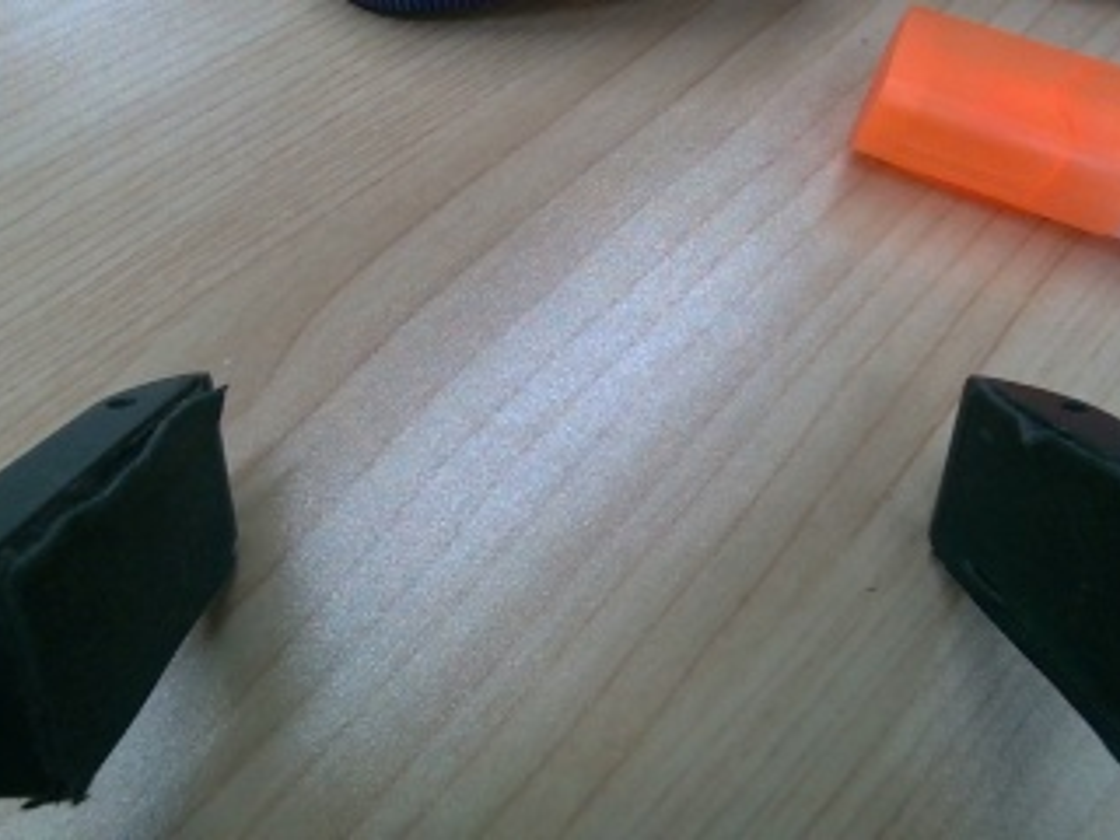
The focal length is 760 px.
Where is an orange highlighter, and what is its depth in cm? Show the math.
Pixel: (1058, 131)
Opposite edges: (1062, 222), (1112, 65)
Apparent size = sqrt((1112 - 1062)**2 + (222 - 65)**2) = 165 px
Physical size ~ 2.3 cm
Depth = focal length * physical size / apparent size = 760 * 2.3 / 165 = 10.6 cm
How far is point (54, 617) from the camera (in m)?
0.059
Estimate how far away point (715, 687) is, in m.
0.091
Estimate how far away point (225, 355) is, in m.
0.109
